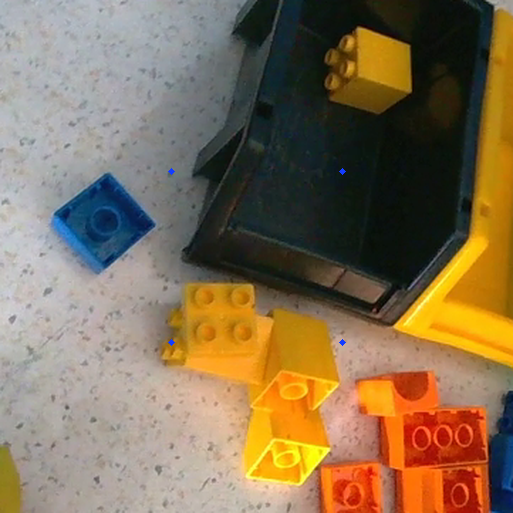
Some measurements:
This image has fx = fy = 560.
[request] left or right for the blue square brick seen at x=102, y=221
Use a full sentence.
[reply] The blue square brick seen at x=102, y=221 is positioned to the gripper's left.
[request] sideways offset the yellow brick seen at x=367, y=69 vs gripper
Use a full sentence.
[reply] The arm's lateral step to align the jaws with the yellow brick seen at x=367, y=69 is 4.2 cm right.
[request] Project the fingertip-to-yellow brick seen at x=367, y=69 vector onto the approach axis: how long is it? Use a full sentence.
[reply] Looking down the gripper's axis, the fingertips are behind the yellow brick seen at x=367, y=69 by 26.3 cm.
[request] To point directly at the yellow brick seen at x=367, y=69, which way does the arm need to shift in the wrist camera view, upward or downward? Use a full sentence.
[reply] In my own camera frame, to point at the yellow brick seen at x=367, y=69 I have to go up.
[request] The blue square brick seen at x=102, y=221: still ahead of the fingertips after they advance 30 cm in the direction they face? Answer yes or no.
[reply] no
